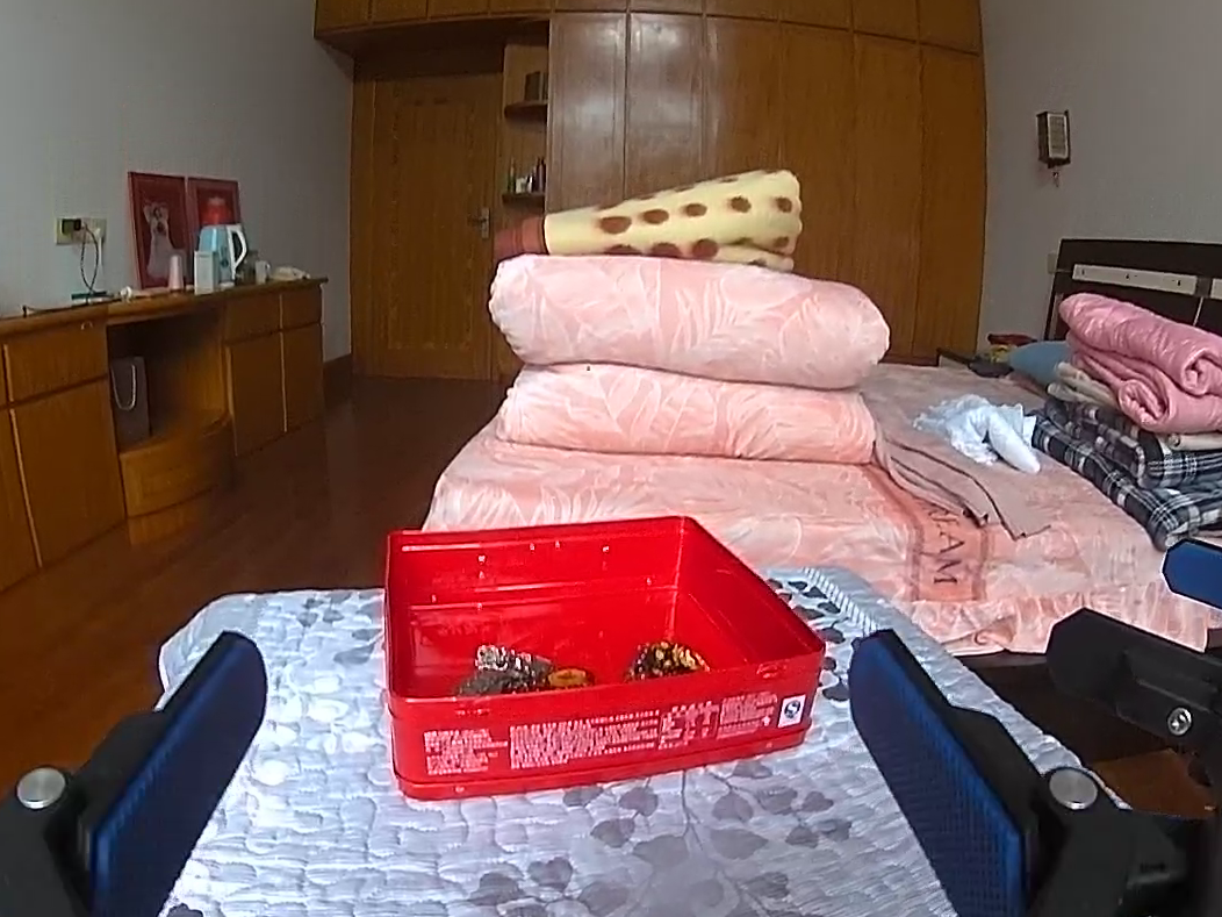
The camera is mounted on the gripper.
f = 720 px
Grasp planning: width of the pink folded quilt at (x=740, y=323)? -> 18.2 centimetres
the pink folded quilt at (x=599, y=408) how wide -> 12.6 centimetres
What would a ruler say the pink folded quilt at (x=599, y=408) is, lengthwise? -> 62.2 centimetres
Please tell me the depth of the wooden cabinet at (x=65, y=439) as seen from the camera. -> 148.0 centimetres
